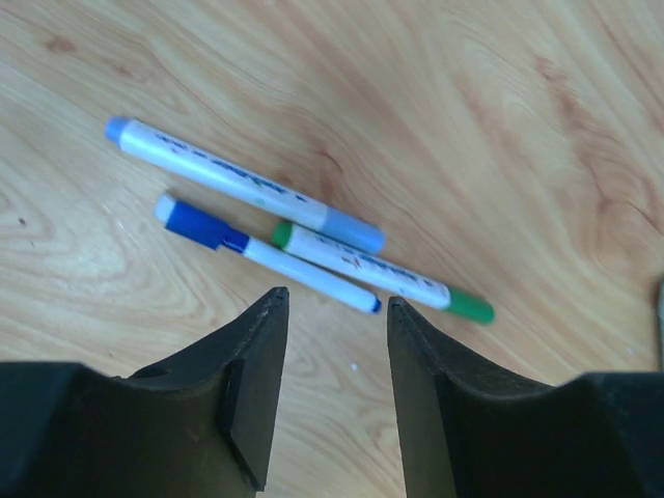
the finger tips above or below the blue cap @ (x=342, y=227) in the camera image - Below
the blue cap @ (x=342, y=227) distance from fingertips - 4.5 cm
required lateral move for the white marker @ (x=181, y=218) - Left
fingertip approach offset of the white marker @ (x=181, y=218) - 3.2 cm
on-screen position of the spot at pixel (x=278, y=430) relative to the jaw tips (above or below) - Below
